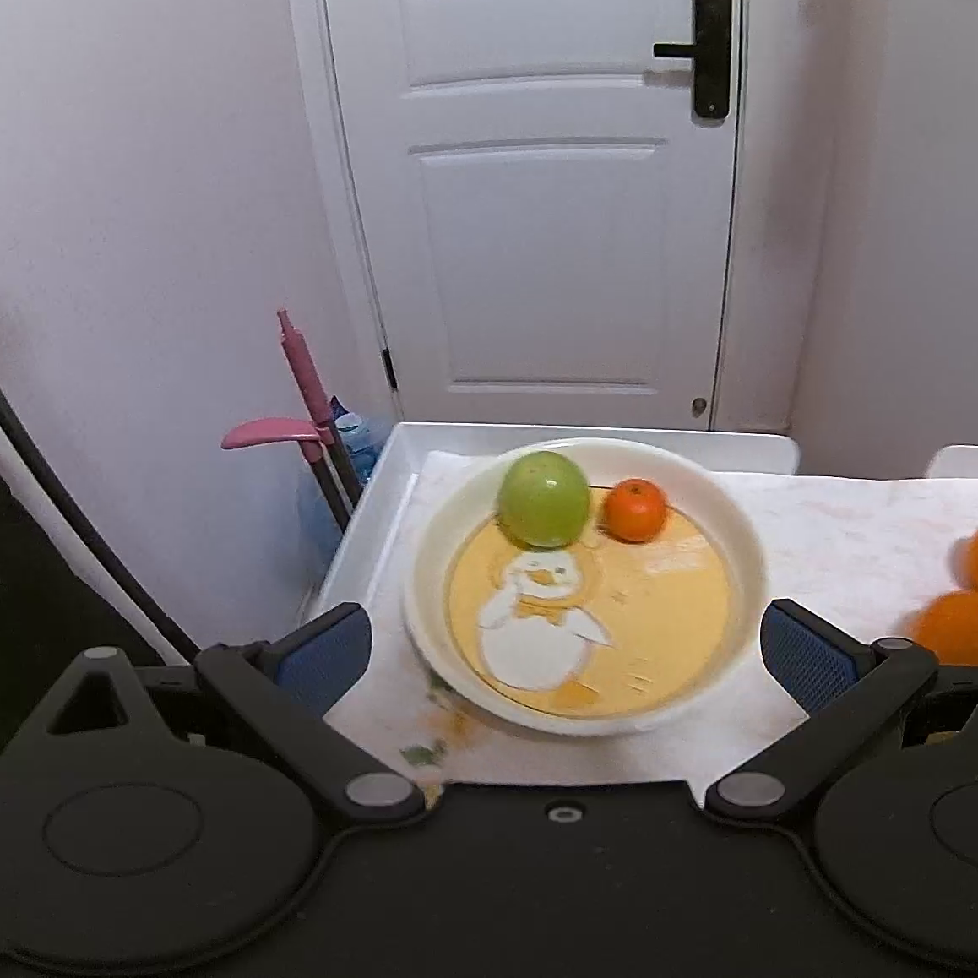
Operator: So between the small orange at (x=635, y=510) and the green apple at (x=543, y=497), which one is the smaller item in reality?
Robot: the small orange
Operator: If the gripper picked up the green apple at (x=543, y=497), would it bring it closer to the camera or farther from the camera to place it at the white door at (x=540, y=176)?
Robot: farther
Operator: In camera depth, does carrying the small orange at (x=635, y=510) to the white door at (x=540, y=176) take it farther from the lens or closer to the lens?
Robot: farther
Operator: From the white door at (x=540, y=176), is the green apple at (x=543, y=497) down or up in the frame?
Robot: down
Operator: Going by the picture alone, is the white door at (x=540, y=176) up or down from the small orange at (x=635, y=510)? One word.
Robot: up
